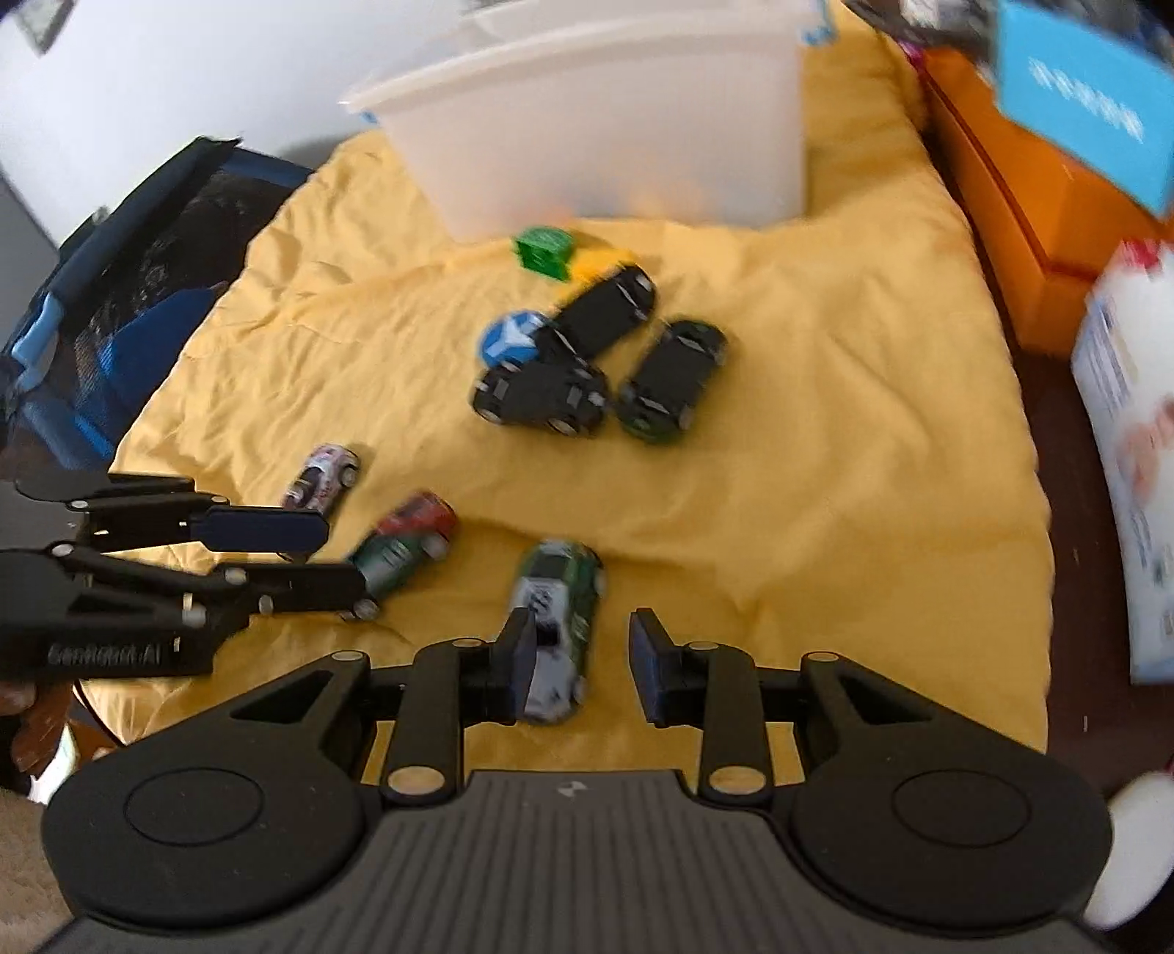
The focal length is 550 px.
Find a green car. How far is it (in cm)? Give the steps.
Position in the image: (560, 577)
Edges: (533, 722), (567, 541)
Apparent span = sqrt((567 - 533)**2 + (722 - 541)**2) = 184 px
Physical span ~ 6.1 cm
Distance = focal length * physical span / apparent span = 550 * 6.1 / 184 = 18.2 cm
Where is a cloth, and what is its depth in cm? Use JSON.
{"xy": [850, 498], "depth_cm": 17.3}
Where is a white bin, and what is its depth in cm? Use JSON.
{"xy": [519, 120], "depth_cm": 24.1}
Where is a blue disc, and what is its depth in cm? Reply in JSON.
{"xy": [507, 339], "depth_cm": 25.8}
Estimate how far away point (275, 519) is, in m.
0.18
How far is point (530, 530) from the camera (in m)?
0.20
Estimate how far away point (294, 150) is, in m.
0.86
